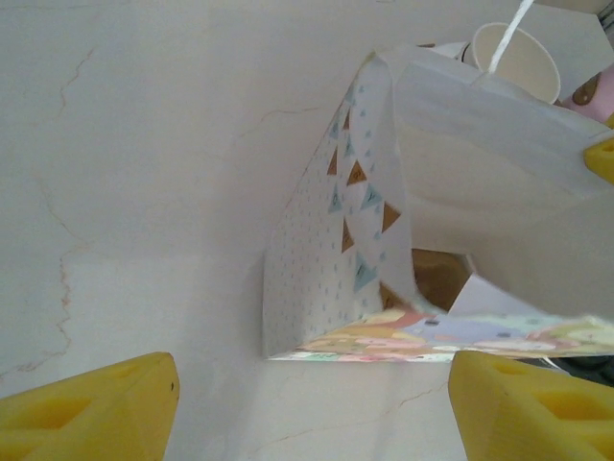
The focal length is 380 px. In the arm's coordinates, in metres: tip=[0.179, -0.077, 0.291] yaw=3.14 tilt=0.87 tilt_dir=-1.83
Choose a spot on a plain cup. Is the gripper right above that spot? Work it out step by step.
Plain cup: at (528, 66)
Spot straight below the gripper: (227, 379)
Offset right in the image ≈ 0.222 m
Offset up in the image ≈ 0.244 m
Image right, in the arm's axes = (cos(yaw), sin(yaw)) = (cos(3.14), sin(3.14)) = (-1.000, 0.002)
Image up, in the arm's axes = (-sin(yaw), cos(yaw)) = (-0.002, -1.000)
Move = offset right × image right + offset up × image up = 0.222 × (-1.000, 0.002) + 0.244 × (-0.002, -1.000) = (-0.222, -0.244) m
Goal = tip + move = (0.179, -0.077) + (-0.222, -0.244) = (-0.043, -0.321) m
Distance to move = √((-0.222)² + (-0.244)²) = 0.330 m
Lined up (within 0.02 m)? 0.330 ≥ 0.02, so no
